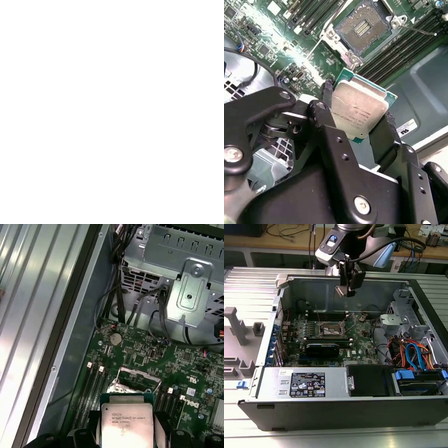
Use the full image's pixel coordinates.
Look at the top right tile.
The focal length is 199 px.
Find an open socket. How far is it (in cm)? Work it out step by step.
Position in the image: (362, 27)
Opposite edges: (344, 11), (378, 49)
Size in the image = √((378 - 344)² + (49 - 11)²) = 51 px
Physical size ≈ 6.8 cm
Distance from the camera = focal length · physical size / size in the image = 199 · 6.8 / 51 = 26.5 cm
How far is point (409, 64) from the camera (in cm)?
29.1
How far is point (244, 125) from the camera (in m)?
0.075
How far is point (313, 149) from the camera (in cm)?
9.3
